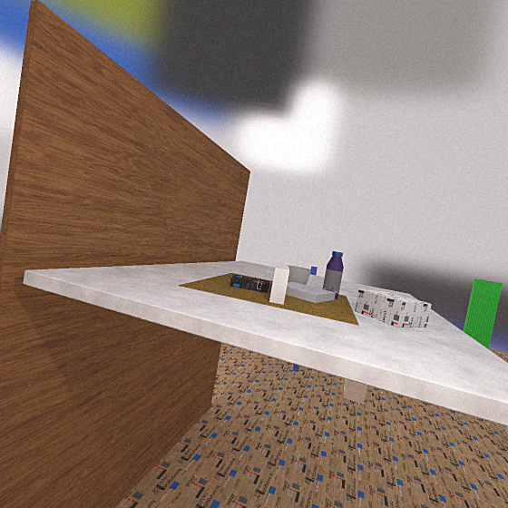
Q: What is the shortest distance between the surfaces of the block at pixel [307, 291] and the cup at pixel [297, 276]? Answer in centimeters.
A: 3.5
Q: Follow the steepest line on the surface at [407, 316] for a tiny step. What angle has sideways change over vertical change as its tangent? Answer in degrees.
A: 0
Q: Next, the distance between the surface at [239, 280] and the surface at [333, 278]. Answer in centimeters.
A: 27.5
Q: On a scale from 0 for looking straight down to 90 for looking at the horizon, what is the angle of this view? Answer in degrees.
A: 87
